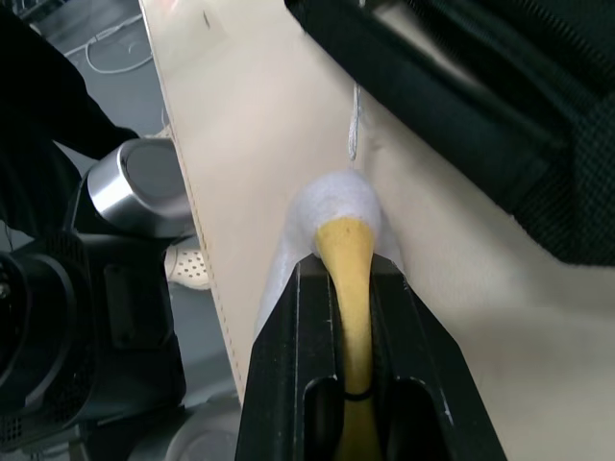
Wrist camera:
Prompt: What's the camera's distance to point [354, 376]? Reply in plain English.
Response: 66 millimetres from the camera.

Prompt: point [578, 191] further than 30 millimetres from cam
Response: yes

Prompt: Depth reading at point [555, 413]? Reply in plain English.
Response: Somewhere near 83 millimetres.

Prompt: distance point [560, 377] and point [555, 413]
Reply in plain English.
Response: Straight line: 8 millimetres.

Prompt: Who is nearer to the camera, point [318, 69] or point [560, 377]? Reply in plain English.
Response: Pretty sure it's point [560, 377].

